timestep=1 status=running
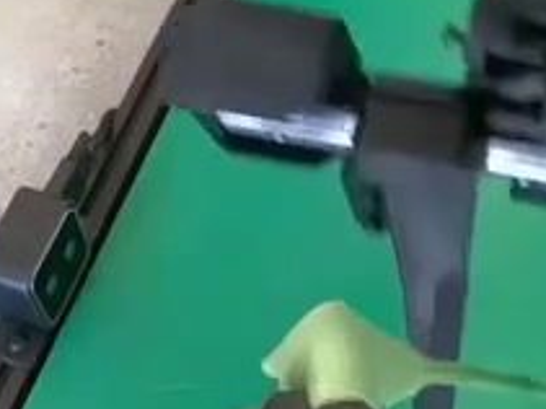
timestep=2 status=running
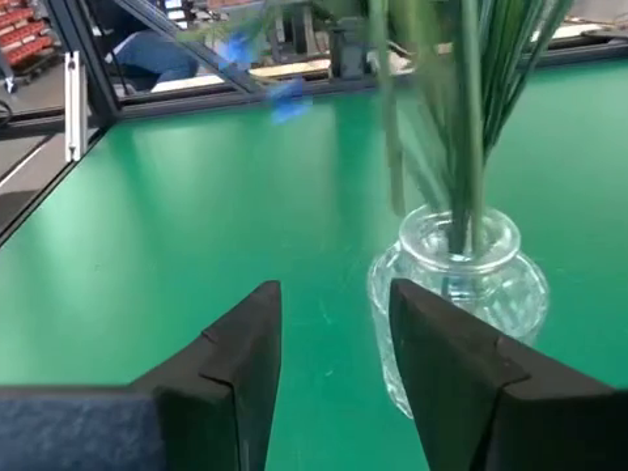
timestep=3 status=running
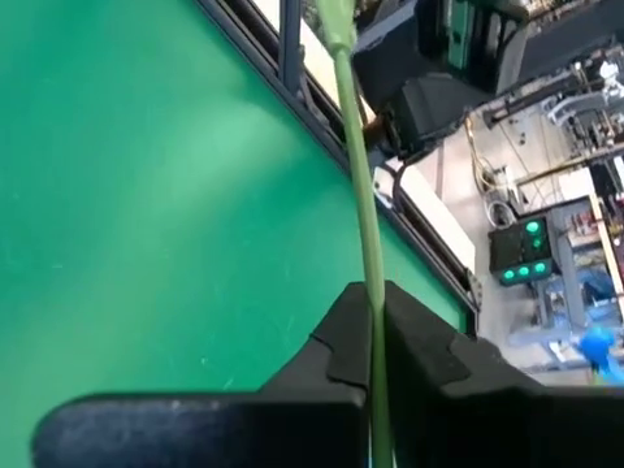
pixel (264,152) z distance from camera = 46.8cm
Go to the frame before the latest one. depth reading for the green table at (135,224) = 39.1cm
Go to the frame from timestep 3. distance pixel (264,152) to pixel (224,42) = 13.3cm
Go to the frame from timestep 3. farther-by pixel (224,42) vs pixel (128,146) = 12.8cm
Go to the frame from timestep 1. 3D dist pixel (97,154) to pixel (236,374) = 13.1cm
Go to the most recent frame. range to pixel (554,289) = 350.4cm
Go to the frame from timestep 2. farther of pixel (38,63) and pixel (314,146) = pixel (38,63)
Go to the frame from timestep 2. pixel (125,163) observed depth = 49.9cm
